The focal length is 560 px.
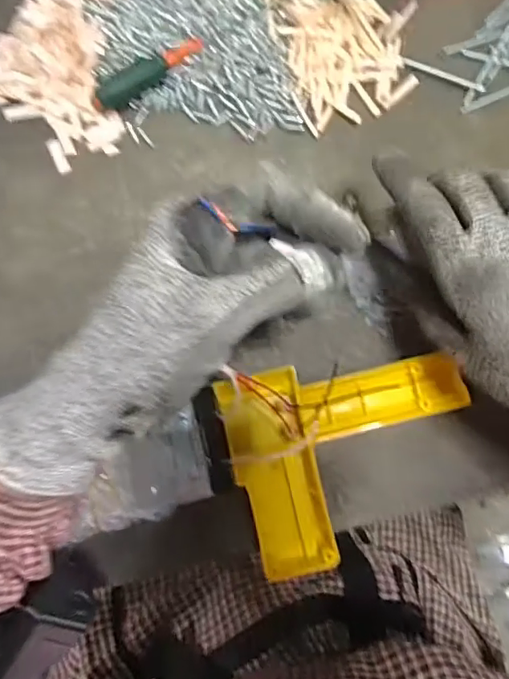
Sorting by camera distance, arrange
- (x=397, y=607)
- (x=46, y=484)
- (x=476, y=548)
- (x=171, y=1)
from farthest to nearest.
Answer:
(x=476, y=548)
(x=397, y=607)
(x=171, y=1)
(x=46, y=484)

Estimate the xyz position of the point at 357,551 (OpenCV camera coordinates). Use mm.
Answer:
(90, 184, 494)

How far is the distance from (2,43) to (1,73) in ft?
0.059

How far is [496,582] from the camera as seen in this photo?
1141 mm

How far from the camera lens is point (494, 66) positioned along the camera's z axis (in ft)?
1.199

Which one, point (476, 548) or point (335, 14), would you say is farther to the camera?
point (476, 548)

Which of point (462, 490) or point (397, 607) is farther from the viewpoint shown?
point (397, 607)

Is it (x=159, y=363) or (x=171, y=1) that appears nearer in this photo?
(x=159, y=363)

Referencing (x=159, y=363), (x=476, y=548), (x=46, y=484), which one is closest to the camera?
(x=159, y=363)

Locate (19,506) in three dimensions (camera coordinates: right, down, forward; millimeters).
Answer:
(-96, 68, 237)

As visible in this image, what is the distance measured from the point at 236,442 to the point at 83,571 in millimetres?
112

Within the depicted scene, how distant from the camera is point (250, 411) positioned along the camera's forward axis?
346 millimetres

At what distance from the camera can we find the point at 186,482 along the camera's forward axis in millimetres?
316

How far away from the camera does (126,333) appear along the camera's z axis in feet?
0.686

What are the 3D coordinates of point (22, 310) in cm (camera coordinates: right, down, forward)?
(-14.1, -1.8, 34.2)

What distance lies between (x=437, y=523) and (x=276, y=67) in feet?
1.438

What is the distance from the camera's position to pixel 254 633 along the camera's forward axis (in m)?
0.446

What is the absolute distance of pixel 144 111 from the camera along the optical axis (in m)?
0.342

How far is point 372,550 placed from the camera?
0.508 m

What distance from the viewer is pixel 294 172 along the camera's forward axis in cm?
35.3

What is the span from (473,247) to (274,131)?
159 millimetres

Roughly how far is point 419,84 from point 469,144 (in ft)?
0.173

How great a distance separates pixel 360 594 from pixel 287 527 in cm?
18.6
